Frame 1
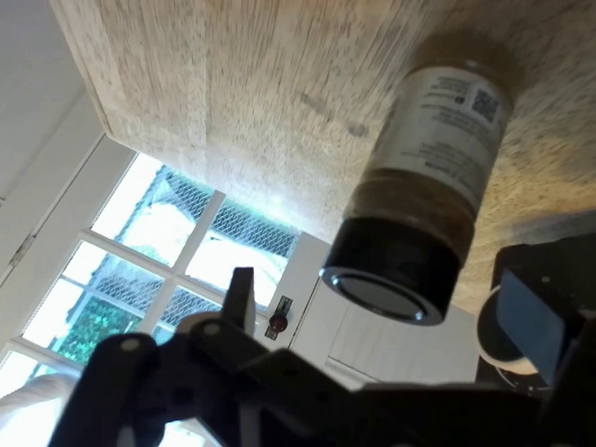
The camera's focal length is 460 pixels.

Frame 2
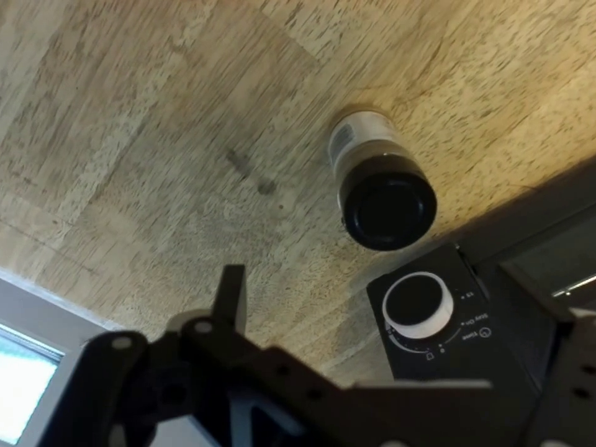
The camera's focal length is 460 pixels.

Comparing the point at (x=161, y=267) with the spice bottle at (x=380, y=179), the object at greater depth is the point at (x=161, y=267).
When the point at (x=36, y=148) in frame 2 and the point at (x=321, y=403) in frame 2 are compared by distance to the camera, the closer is the point at (x=321, y=403) in frame 2.
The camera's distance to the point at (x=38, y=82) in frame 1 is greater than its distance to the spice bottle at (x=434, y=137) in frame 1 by 1559 mm.
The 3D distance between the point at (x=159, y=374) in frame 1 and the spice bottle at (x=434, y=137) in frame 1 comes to 112 mm.
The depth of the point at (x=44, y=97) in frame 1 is 1716 mm.
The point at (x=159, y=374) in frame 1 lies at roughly 108 mm from the camera.
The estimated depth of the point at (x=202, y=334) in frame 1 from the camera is 112 mm.
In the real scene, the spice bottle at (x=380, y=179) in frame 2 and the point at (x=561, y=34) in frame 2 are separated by 163 mm, point to point.
